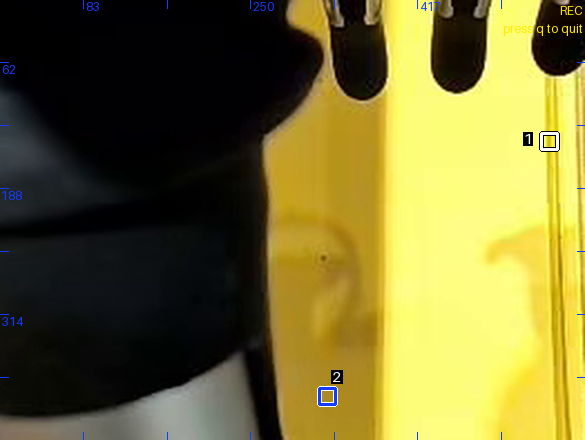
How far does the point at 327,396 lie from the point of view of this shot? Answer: 47.4 cm
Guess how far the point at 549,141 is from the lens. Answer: 42.4 cm
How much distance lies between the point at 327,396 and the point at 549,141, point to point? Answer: 23.2 cm
